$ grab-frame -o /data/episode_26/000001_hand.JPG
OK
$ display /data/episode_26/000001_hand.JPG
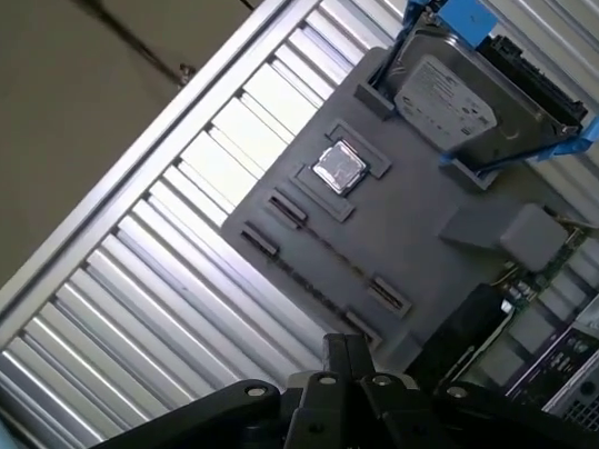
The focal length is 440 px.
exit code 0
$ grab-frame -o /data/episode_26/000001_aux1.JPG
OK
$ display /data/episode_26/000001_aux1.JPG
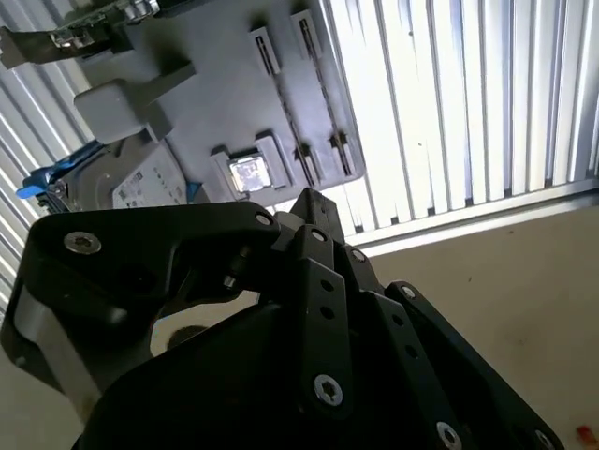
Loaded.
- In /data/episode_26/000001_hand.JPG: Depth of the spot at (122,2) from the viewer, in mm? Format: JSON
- {"value_mm": 1105}
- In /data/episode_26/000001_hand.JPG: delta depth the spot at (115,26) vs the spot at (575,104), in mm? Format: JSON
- {"value_mm": 900}
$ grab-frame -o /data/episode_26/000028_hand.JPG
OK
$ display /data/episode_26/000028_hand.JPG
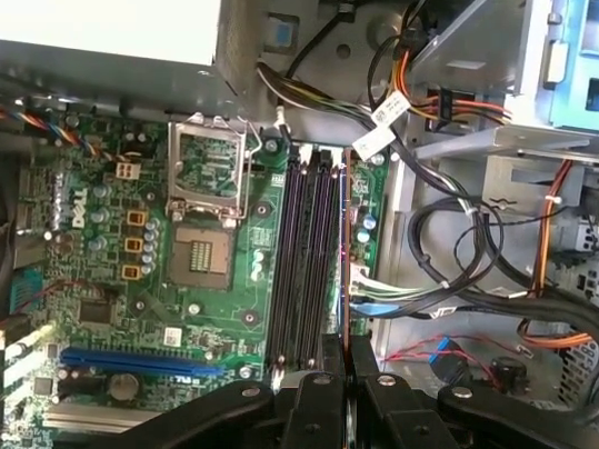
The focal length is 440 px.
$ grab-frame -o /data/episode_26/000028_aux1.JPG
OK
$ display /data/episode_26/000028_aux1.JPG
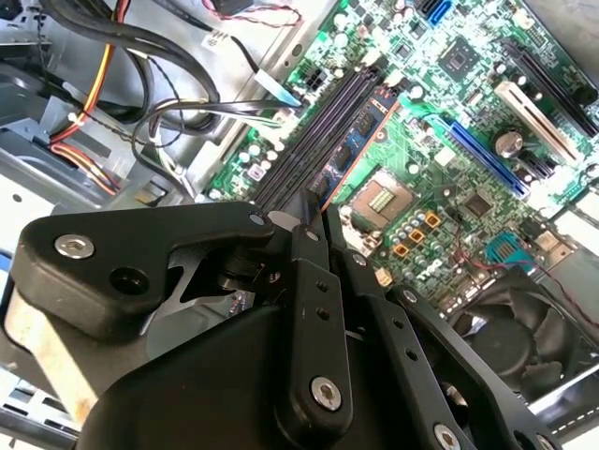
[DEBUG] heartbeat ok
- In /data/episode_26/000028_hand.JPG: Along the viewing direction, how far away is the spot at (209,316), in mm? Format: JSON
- {"value_mm": 306}
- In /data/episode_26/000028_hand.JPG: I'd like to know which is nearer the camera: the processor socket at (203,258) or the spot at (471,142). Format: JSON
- {"value": "spot at (471,142)"}
